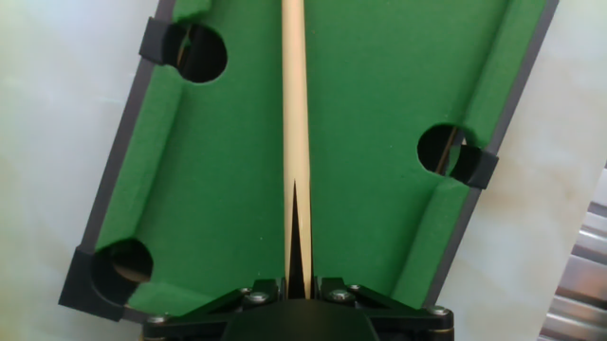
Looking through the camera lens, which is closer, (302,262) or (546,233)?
(302,262)

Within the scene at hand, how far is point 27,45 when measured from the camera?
310mm

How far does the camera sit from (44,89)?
31.5 cm

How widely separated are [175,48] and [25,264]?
0.696ft

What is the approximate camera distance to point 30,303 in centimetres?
33.5

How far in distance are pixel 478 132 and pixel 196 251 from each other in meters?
0.200

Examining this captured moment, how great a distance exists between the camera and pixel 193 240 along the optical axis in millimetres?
285

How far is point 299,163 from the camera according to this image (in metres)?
0.183

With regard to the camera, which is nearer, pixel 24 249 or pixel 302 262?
pixel 302 262

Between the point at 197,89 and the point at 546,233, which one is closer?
the point at 197,89

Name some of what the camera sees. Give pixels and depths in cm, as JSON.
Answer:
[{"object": "green felt", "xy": [380, 123], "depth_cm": 28.7}, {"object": "cue", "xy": [295, 113], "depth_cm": 19.0}]

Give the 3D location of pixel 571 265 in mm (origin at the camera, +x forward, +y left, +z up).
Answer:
(377, -232, -87)

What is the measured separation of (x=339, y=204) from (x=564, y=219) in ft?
0.705

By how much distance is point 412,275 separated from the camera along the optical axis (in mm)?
287

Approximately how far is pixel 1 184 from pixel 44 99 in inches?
2.83

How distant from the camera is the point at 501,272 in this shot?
0.370m

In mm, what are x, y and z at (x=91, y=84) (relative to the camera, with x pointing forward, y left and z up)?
(318, 159, 60)

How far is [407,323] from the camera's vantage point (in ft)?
0.395
